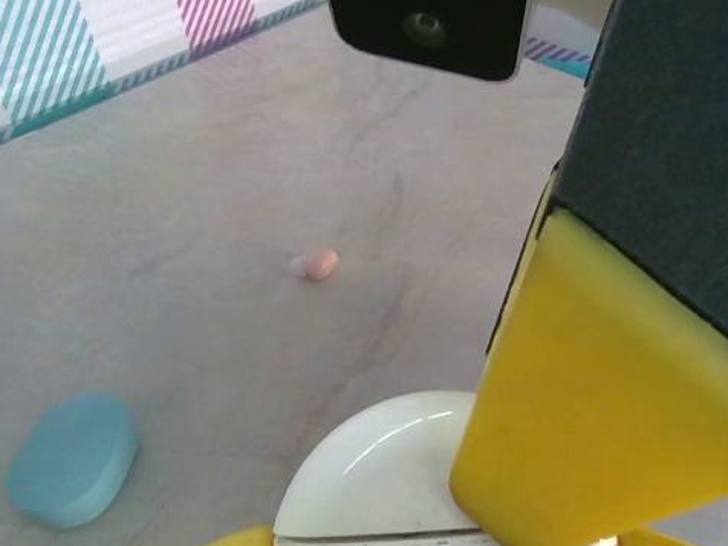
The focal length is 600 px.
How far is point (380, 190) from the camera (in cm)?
43.4
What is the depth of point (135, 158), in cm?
43.8
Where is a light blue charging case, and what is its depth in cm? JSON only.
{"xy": [71, 468], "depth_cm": 25.3}
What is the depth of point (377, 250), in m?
0.392
